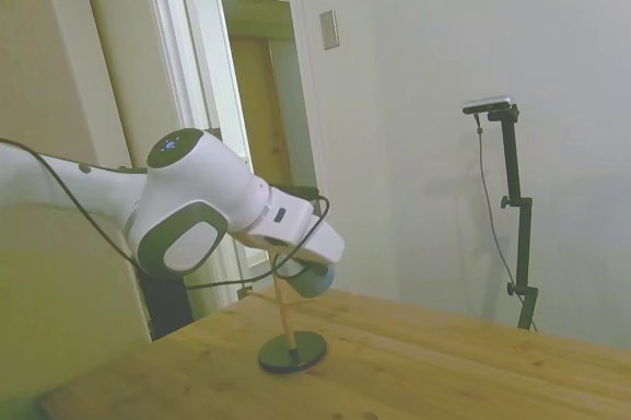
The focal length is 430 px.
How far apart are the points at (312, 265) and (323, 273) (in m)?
0.04
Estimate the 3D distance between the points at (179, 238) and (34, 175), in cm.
16.8
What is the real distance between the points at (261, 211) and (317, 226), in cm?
7.6
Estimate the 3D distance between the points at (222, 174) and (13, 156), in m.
0.20
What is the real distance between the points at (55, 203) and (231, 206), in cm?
20.2
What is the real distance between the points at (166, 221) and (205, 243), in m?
0.05
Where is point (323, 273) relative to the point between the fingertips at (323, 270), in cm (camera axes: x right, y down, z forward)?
0.1, 0.4, -1.3
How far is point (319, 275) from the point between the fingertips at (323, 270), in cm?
1.4
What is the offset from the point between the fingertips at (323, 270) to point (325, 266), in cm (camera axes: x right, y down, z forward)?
0.5, -0.9, -1.2
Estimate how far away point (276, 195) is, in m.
0.58
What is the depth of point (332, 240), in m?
0.59
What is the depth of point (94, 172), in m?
0.53
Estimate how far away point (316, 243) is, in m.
0.57
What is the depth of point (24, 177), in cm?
45.4
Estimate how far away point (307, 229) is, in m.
0.57
